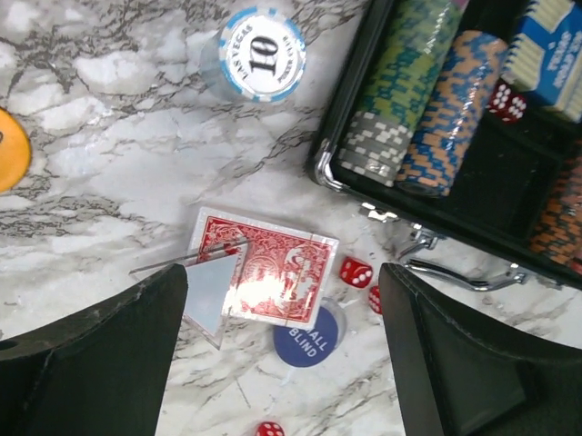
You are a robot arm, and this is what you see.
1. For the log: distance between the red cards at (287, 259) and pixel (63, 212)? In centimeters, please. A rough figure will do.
Close to 13 cm.
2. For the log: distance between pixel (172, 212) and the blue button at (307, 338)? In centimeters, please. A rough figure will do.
Close to 13 cm.
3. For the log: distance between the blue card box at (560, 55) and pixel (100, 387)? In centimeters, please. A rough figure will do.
Close to 34 cm.
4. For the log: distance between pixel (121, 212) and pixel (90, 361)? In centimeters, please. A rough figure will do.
Close to 17 cm.
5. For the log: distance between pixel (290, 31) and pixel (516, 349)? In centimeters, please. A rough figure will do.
Close to 16 cm.
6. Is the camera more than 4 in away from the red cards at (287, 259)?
yes
